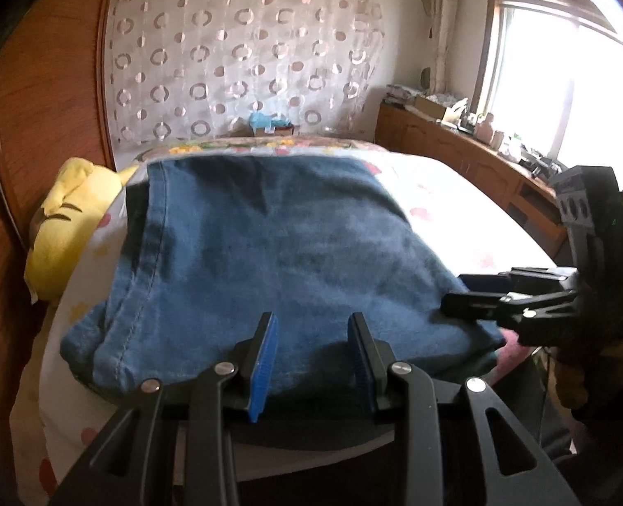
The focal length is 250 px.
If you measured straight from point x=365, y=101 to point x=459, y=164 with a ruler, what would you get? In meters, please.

It's about 1.057 meters.

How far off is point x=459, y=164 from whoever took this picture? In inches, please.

Point x=459, y=164 sits about 53.6 inches away.

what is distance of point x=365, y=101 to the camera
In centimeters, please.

About 191.3 centimeters.

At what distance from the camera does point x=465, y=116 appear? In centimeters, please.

Estimated at 146.9 centimeters.

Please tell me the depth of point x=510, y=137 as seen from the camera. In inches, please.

Depth: 45.4 inches.

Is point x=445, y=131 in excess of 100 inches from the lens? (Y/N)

N

